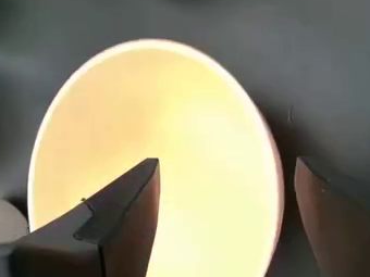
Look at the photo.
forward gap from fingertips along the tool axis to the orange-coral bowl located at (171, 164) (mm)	111
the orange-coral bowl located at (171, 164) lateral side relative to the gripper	left
